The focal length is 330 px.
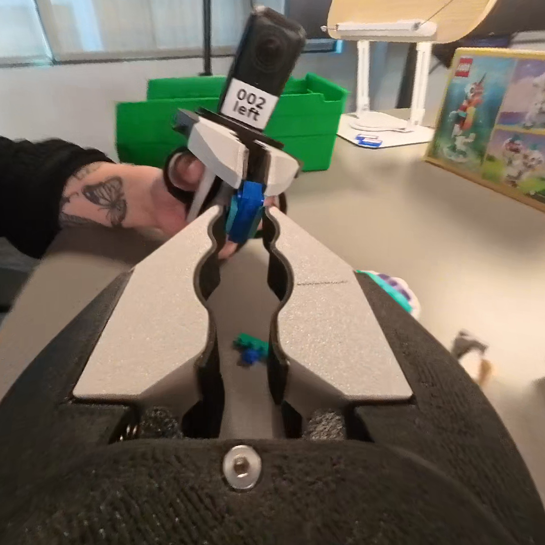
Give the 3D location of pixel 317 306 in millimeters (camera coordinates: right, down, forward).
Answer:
(11, 8, 87)

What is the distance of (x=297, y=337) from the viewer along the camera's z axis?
7.9 cm

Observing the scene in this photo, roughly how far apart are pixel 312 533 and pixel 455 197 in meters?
0.42

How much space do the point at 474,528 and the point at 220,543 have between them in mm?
34

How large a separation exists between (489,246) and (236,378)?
260 mm

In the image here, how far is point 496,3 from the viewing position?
52.00 inches

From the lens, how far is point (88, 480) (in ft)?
0.17

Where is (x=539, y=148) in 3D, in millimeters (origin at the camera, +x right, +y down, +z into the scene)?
(271, -131, 352)

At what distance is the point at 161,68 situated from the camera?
7.569 ft

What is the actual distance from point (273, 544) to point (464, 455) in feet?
0.12

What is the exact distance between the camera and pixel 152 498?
0.05m

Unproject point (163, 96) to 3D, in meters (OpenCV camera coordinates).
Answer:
(-0.180, -0.288, 0.493)

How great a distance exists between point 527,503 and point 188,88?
57.9cm

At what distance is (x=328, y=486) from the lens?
0.173 feet

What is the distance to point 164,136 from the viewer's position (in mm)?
371

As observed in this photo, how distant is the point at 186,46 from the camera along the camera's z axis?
7.553ft

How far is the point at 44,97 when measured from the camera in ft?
7.41

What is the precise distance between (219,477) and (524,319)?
0.26 metres
